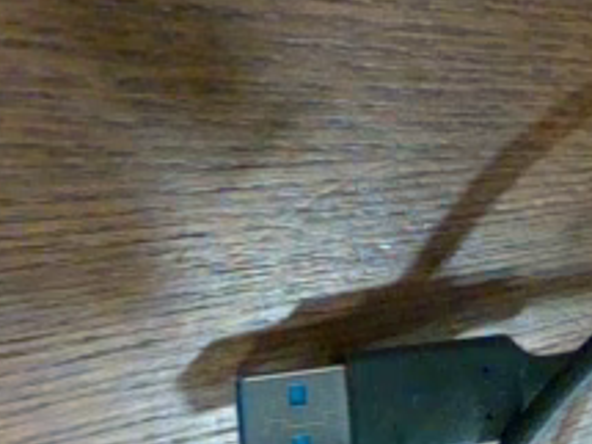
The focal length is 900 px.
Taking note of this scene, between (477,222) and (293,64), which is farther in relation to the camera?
(477,222)

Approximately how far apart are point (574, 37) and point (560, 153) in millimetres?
17

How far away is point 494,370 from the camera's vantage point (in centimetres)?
12.2

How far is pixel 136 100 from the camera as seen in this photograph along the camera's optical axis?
0.310 ft

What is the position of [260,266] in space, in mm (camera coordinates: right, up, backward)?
(-4, -5, -109)

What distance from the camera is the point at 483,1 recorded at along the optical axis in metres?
0.10

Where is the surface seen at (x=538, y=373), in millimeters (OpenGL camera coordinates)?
(35, -22, -128)

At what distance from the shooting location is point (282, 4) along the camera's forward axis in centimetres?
9.6

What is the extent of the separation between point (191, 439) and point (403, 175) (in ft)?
0.14

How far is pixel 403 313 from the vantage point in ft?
0.40

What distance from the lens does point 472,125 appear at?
0.11 metres

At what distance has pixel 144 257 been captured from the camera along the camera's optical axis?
102 mm

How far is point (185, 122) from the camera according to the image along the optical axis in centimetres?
9.7

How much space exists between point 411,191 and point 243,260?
22 millimetres

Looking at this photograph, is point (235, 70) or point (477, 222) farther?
point (477, 222)

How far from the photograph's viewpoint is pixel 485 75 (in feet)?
0.36

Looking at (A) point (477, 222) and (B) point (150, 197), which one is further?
(A) point (477, 222)

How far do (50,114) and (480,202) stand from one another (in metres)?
0.05

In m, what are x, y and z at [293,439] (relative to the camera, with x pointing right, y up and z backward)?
(0.000, -0.027, -0.114)

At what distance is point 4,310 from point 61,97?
0.02m

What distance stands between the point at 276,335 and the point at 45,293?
28 millimetres
